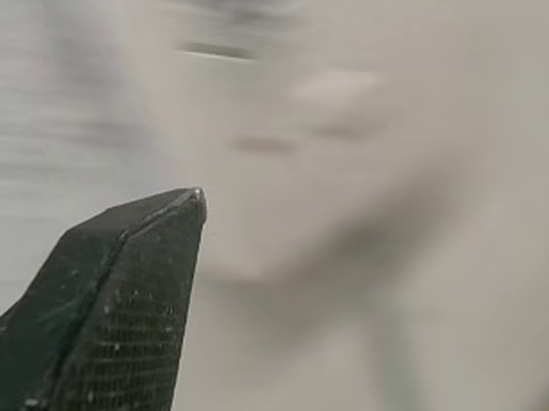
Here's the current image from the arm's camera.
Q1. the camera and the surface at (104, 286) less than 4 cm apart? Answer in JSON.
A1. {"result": false}

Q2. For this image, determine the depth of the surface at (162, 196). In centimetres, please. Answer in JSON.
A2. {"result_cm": 10.3}

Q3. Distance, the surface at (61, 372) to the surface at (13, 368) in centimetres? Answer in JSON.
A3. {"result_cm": 0.5}

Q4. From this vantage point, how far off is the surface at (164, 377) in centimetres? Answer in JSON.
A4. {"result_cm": 8.5}

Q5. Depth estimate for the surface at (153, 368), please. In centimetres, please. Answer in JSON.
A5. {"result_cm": 8.2}

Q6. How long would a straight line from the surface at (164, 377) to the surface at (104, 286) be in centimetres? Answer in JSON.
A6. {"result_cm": 1.8}

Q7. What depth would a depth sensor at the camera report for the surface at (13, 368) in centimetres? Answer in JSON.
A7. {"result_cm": 6.7}

